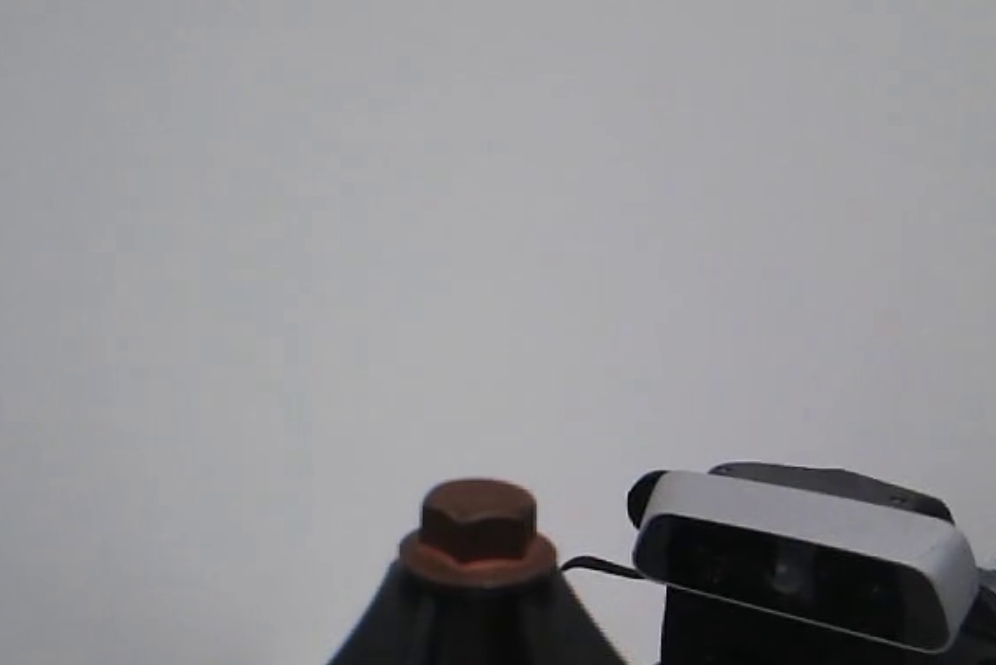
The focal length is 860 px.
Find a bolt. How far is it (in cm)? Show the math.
Pixel: (474, 518)
Edge pixels: (421, 521), (535, 521)
Apparent span = 535 - 421 = 114 px
Actual span ≈ 1.4 cm
Depth = focal length × actual span / apparent span = 860 × 1.4 / 114 = 10.6 cm
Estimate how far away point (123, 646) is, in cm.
82.4
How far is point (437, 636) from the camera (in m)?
0.102
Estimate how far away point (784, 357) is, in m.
0.614
